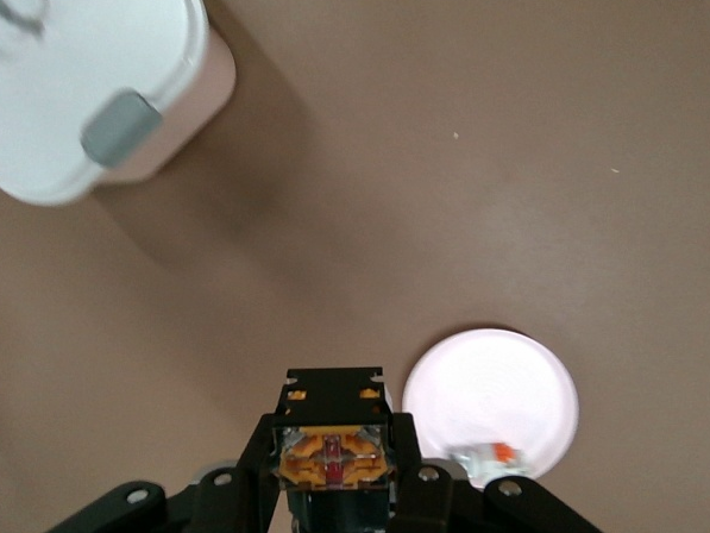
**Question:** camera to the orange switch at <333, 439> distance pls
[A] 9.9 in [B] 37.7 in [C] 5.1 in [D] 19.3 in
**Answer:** [C] 5.1 in

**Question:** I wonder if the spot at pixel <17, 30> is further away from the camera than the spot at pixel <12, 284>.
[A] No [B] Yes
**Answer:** [A] No

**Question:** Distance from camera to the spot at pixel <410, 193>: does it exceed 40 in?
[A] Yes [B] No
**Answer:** [B] No

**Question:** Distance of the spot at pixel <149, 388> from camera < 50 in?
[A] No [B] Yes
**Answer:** [B] Yes

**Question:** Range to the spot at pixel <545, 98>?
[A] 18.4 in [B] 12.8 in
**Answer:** [A] 18.4 in

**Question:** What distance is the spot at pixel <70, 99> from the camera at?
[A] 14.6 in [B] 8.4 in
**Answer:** [A] 14.6 in

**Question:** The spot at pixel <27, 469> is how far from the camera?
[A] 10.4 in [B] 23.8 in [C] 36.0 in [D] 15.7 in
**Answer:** [B] 23.8 in

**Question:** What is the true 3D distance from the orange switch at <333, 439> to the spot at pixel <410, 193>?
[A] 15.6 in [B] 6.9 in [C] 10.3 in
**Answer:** [A] 15.6 in

